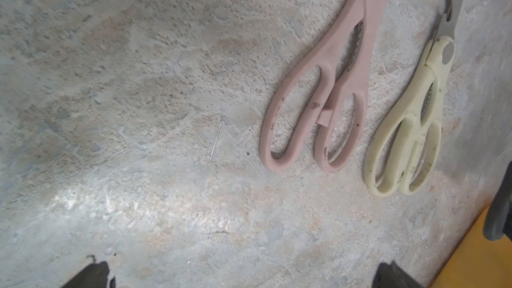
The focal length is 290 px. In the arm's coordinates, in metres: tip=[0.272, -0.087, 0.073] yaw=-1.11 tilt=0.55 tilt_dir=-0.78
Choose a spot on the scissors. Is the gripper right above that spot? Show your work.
Scissors: at (362, 13)
Where the gripper would land: (184, 184)
Gap right in the image ~ 0.106 m
Gap up in the image ~ 0.079 m
Image right, in the arm's axes = (cos(yaw), sin(yaw)) = (cos(-1.11), sin(-1.11)) = (0.445, -0.896)
Image up, in the arm's axes = (-sin(yaw), cos(yaw)) = (0.896, 0.445)
Move = gap right * image right + gap up * image up = 0.106 * (0.445, -0.896) + 0.079 * (0.896, 0.445) = (0.118, -0.060) m
Goal = tip + move = (0.272, -0.087) + (0.118, -0.060) = (0.390, -0.147) m
Length of the move = sqrt(0.118**2 + (-0.060)**2) = 0.132 m
Lined up (within 0.02 m)? 0.132 >= 0.02, so no
